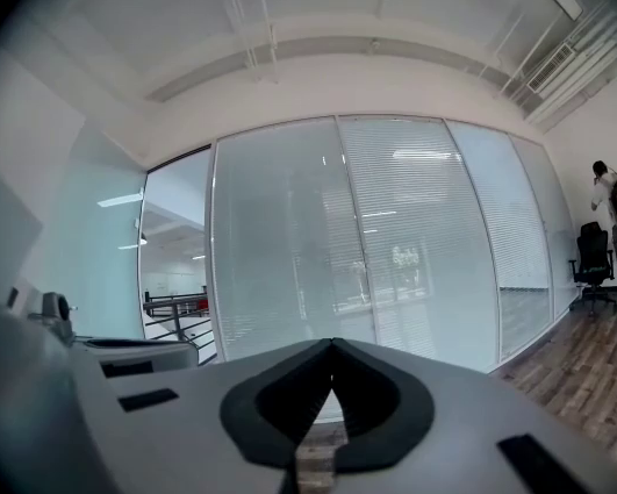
Prompt: What's the range from the camera to the surface at (286,131)?
Response: 148cm

Prompt: What's the range from the camera to the surface at (286,294)?
Response: 124cm

Prompt: What's the range from the camera to the surface at (386,257)?
Response: 121cm

Prompt: What's the range from the camera to the surface at (442,198)?
Response: 123cm

Prompt: What's the range from the camera to the surface at (417,181)?
Response: 128cm

Prompt: What's the range from the camera to the surface at (473,328)?
Response: 102cm

